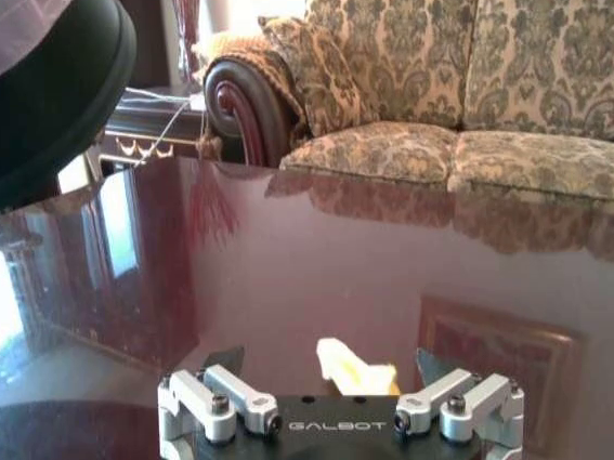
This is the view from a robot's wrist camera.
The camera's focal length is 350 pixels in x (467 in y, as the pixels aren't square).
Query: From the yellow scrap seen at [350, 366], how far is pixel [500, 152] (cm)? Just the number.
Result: 97.4
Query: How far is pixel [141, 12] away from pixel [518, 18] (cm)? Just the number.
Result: 206.4
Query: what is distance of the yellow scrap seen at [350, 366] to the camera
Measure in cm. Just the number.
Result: 26.8
